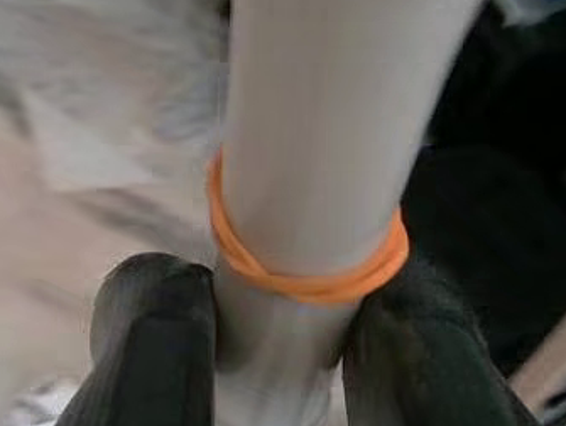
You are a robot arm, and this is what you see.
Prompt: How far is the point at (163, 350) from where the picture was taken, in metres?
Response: It's roughly 0.065 m from the lens.

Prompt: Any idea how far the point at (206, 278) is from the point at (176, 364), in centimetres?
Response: Straight line: 2.5 cm.

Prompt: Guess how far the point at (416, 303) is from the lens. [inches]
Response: Roughly 3.0 in from the viewpoint.

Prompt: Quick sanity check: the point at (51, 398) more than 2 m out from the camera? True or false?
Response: False.

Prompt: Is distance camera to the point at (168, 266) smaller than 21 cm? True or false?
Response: True.

